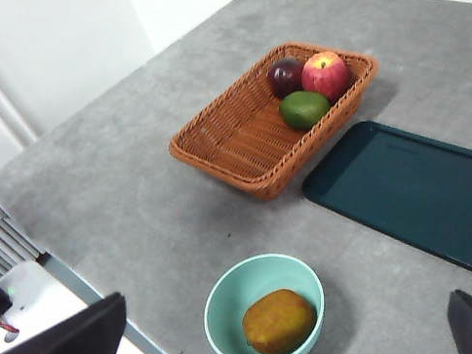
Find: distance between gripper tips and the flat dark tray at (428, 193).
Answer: The flat dark tray at (428, 193) is 0.450 meters away.
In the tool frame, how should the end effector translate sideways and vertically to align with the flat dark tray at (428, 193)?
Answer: To line the gripper up with the flat dark tray at (428, 193) in its own frame, it should move 0.173 meters right and 0.115 meters down.
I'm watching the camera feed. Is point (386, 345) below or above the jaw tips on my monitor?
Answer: Point (386, 345) appears below the jaw tips in the photo.
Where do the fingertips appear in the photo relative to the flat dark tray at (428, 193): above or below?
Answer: In the photo, the fingertips are below the flat dark tray at (428, 193).
